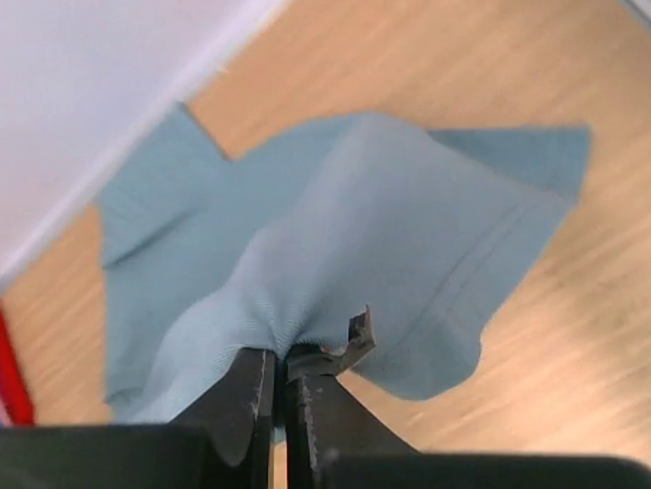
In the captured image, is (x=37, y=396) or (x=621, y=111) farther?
(x=37, y=396)

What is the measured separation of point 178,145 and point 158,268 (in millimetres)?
156

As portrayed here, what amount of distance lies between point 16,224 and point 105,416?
29.8 cm

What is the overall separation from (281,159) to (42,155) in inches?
12.21

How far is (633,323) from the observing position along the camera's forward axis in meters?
0.466

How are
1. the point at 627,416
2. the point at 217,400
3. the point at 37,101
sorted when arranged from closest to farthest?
the point at 217,400, the point at 627,416, the point at 37,101

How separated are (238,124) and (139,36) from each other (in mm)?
143

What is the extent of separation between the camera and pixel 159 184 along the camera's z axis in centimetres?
70.6

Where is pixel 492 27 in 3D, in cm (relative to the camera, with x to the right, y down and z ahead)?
(15.6, -20.3, 54.5)

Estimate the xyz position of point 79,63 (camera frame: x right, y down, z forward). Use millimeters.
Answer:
(-269, -198, 607)

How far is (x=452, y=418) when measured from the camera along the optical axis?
51.9 centimetres

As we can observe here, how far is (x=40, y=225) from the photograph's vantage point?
2.574 feet

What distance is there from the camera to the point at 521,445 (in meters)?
0.492

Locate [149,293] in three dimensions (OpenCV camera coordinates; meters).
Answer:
(-0.222, 0.062, 0.694)

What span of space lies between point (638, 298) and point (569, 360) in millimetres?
74

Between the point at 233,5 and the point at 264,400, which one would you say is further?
the point at 233,5

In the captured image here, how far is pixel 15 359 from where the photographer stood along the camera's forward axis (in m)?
0.789

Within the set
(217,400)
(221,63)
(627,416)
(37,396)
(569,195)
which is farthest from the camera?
(37,396)

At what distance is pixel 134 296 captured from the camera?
0.705 meters

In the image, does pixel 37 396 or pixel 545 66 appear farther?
pixel 37 396

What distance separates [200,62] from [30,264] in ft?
1.296

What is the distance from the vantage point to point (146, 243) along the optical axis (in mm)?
705

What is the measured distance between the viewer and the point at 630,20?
0.494 meters
